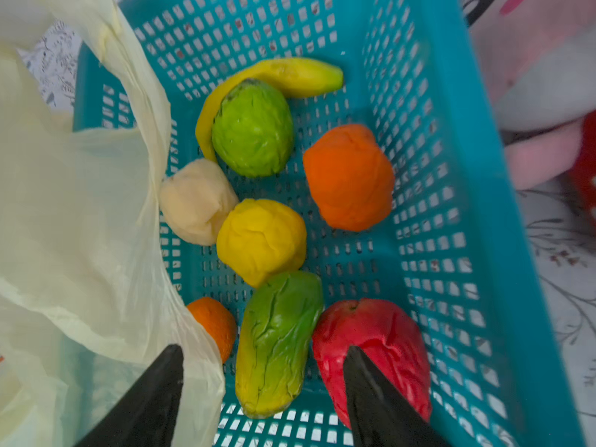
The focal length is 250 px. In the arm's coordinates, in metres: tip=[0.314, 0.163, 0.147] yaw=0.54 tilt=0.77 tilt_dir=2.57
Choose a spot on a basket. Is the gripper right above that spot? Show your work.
Basket: at (450, 194)
Where the gripper would land: (301, 327)
Offset right in the image ≈ 0.077 m
Offset up in the image ≈ 0.063 m
Image right, in the arm's axes = (cos(yaw), sin(yaw)) = (cos(0.54), sin(0.54)) = (0.858, 0.514)
Image up, in the arm's axes = (-sin(yaw), cos(yaw)) = (-0.514, 0.858)
Move = offset right × image right + offset up × image up = 0.077 × (0.858, 0.514) + 0.063 × (-0.514, 0.858) = (0.034, 0.094) m
Target = tip + move = (0.314, 0.163) + (0.034, 0.094) = (0.348, 0.257) m
Distance to move = √(0.034² + 0.094²) = 0.100 m
Lined up (within 0.02 m)? 0.100 ≥ 0.02, so no
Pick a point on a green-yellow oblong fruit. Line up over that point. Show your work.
Green-yellow oblong fruit: at (276, 340)
Where the gripper would land: (301, 327)
Offset right in the image ≈ -0.015 m
Offset up in the image ≈ -0.007 m
Image right, in the arm's axes = (cos(yaw), sin(yaw)) = (cos(0.54), sin(0.54)) = (0.858, 0.514)
Image up, in the arm's axes = (-sin(yaw), cos(yaw)) = (-0.514, 0.858)
Move = offset right × image right + offset up × image up = -0.015 × (0.858, 0.514) + (-0.007) × (-0.514, 0.858) = (-0.009, -0.014) m
Target = tip + move = (0.314, 0.163) + (-0.009, -0.014) = (0.305, 0.149) m
Distance to move = √((-0.009)² + (-0.014)²) = 0.017 m
Lined up before moving (within 0.02 m)? 0.017 < 0.02, so yes
